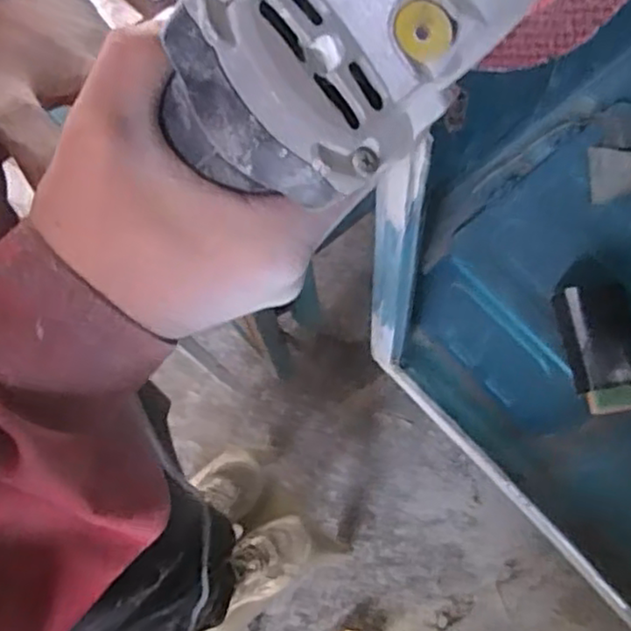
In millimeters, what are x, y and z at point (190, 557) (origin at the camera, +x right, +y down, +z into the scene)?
(-130, 260, 723)

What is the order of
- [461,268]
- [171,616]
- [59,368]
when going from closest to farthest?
[59,368]
[171,616]
[461,268]

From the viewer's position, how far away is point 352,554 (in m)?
1.447

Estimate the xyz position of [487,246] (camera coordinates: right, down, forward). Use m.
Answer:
(0.241, -0.094, 0.926)

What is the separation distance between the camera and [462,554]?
1.453m

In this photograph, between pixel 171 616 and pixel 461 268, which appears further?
pixel 461 268

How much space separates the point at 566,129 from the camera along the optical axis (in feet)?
3.191

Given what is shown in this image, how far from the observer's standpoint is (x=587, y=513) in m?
1.113

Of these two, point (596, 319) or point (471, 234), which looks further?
point (471, 234)

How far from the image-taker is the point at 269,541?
116.8 cm

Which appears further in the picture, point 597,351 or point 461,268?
point 461,268

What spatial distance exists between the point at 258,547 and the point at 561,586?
69.7 cm

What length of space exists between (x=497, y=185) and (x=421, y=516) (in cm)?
85.1

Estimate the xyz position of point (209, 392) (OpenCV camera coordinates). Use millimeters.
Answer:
(-250, 192, 1664)

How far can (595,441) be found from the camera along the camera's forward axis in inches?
44.15

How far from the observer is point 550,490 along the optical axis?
3.672 ft

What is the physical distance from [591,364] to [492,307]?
156mm

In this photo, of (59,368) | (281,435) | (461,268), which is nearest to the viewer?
(59,368)

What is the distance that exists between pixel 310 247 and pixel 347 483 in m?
1.368

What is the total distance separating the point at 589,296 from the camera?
2.759ft

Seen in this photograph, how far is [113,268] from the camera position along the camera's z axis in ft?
0.720

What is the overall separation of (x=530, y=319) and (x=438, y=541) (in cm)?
78.6

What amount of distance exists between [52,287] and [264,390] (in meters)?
1.436
